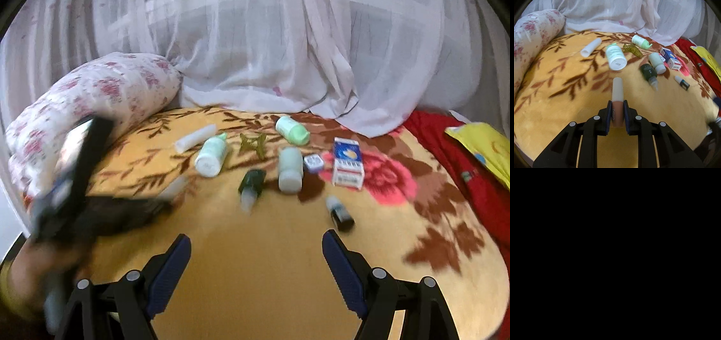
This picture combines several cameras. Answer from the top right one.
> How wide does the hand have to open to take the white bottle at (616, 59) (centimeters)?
4.4
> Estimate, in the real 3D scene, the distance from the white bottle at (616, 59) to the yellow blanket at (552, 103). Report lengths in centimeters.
17.3
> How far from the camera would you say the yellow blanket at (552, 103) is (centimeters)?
11.4
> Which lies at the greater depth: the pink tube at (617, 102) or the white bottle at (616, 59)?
white bottle
